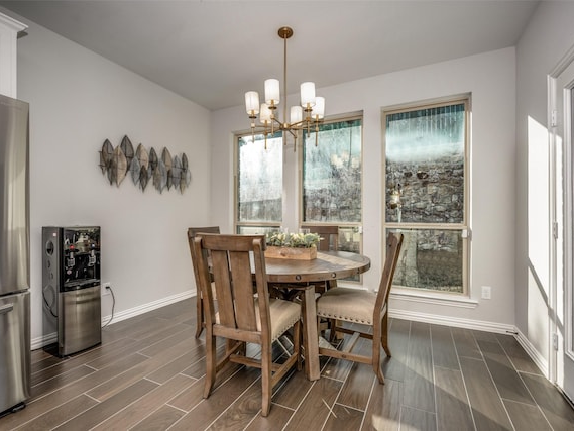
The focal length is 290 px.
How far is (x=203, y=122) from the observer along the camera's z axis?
14.5ft

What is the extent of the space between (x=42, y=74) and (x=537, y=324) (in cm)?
458

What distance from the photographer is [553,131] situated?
2011mm

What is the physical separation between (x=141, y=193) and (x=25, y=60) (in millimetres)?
1523

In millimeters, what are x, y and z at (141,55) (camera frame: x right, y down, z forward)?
(-1486, -1643, 3004)

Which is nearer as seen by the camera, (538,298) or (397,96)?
(538,298)

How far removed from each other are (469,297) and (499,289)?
0.28 m

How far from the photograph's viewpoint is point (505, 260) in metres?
2.84

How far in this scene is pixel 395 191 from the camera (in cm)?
339

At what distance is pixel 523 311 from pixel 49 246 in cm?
411

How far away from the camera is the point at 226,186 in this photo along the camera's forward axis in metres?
4.49

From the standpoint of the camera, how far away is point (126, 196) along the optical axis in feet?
10.8

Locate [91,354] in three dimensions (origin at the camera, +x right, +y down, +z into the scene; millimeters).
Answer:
(-1609, 1146, 2414)

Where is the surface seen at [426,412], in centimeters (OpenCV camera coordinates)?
(81, 114, 169)

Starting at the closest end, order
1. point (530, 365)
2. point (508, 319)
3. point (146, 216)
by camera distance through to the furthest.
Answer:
point (530, 365), point (508, 319), point (146, 216)

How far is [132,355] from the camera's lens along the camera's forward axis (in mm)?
2403

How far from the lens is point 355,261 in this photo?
2245 mm

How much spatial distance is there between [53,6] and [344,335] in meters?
3.66

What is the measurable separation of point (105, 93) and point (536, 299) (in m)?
4.39

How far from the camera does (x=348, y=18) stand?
242 centimetres

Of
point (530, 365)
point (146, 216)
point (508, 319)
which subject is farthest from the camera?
point (146, 216)

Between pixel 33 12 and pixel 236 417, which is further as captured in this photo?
pixel 33 12

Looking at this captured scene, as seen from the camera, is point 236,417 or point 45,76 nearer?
point 236,417
